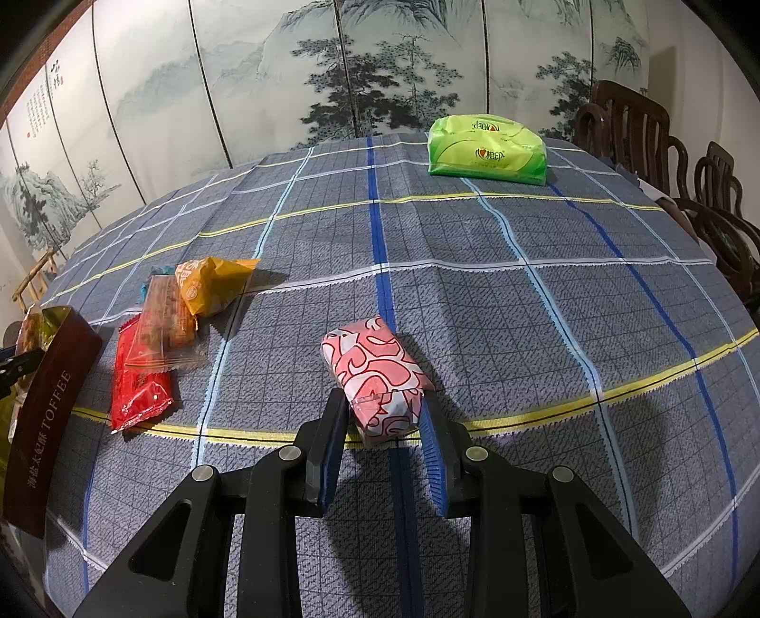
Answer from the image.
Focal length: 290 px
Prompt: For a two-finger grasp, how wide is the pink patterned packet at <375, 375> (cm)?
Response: 3 cm

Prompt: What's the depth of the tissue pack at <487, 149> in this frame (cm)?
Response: 26 cm

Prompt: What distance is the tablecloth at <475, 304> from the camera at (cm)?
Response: 17 cm

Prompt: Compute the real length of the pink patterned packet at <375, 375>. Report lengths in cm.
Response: 6 cm

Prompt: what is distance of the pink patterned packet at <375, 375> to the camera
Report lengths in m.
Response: 0.12 m

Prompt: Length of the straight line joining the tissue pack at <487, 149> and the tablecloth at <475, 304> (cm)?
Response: 20 cm

